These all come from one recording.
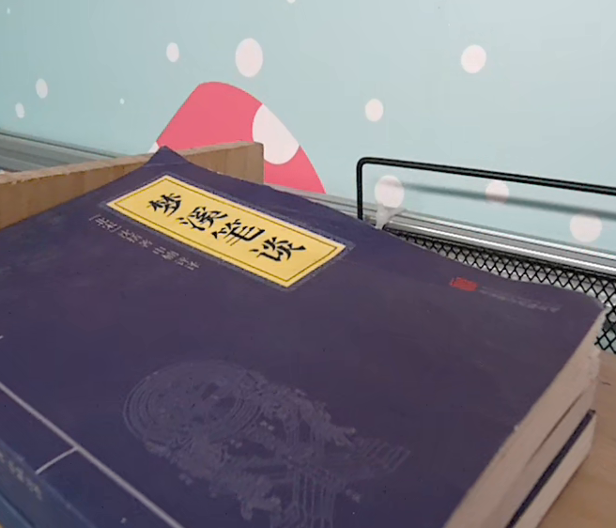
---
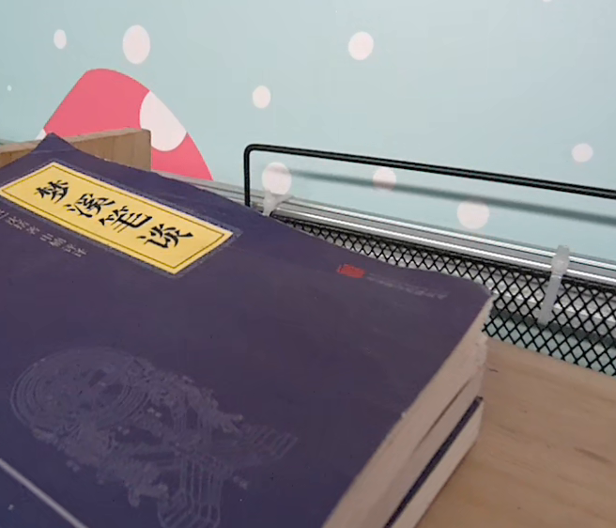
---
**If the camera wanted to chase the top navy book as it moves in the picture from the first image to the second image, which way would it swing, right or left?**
Left

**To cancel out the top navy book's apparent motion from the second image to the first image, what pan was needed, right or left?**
Right

